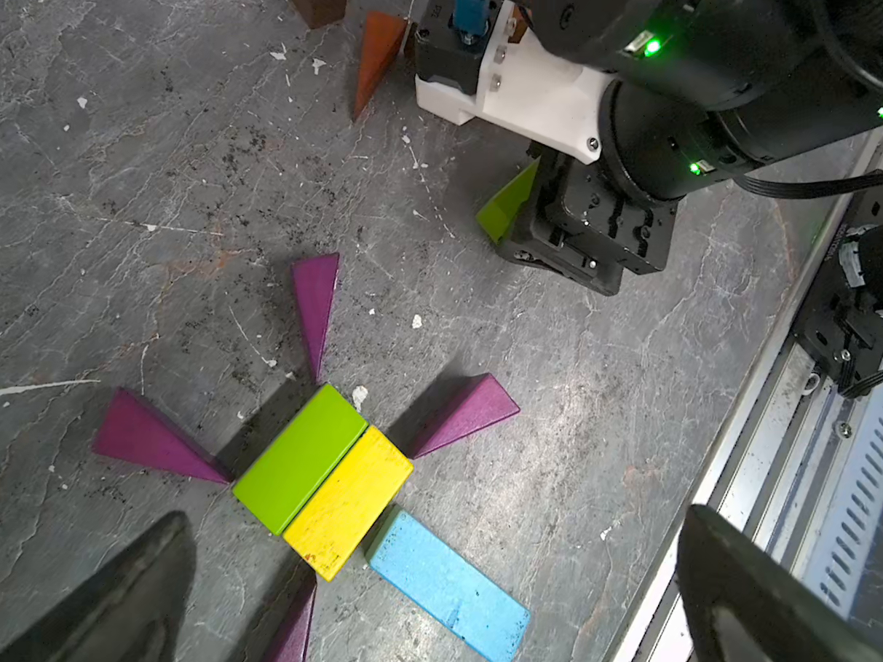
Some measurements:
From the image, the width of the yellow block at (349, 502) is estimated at 0.029 meters.
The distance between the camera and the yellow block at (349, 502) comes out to 0.226 meters.
